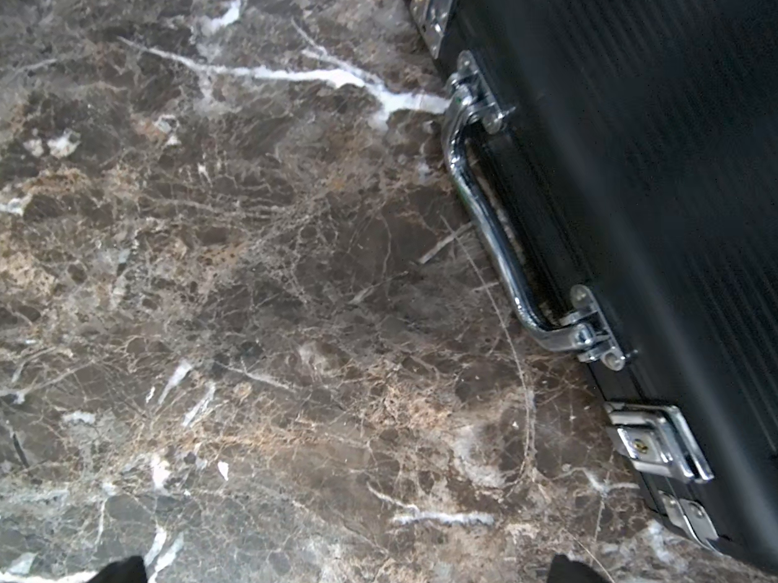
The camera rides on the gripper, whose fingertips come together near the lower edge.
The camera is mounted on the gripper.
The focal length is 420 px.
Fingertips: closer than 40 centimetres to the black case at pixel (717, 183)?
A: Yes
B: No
A
